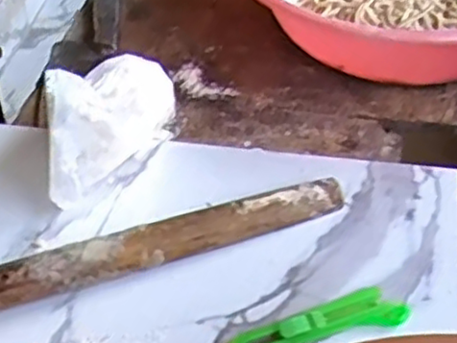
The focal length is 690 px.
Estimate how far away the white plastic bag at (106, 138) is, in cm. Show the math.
Opposite edges: (64, 70), (64, 210)
Physical span: about 12.8 cm
Span in the image = 210 - 70 = 140 px
Depth = focal length * physical span / span in the image = 690 * 12.8 / 140 = 63.1 cm
